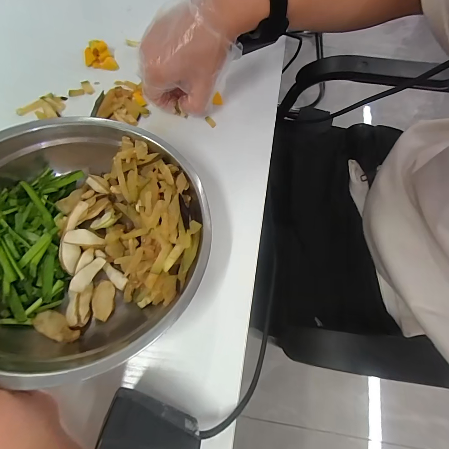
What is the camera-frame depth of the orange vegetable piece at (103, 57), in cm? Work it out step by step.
Edges: (84, 61), (116, 61)
True size parallel to the image plane ≈ 4.2 cm
Size in the image = 116 - 84 = 32 px
Focal length ≈ 270 px
Depth = focal length * true size / size in the image = 270 * 4.2 / 32 = 35.4 cm
